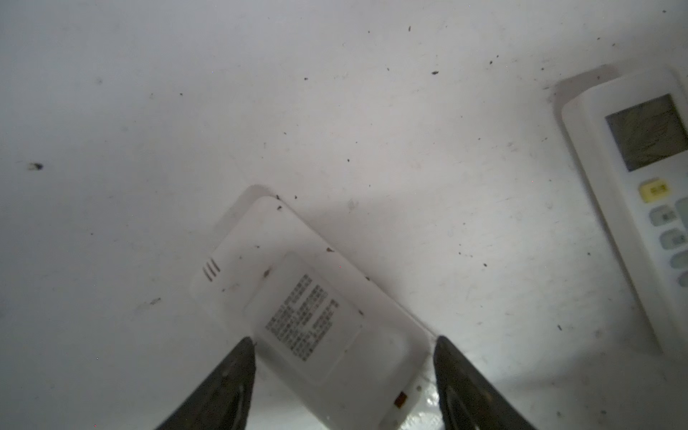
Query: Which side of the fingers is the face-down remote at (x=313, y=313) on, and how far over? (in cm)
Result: left 1.1
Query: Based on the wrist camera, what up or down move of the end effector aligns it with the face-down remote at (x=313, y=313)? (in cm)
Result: up 0.7
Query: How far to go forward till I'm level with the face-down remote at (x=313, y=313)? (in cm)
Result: 1.0
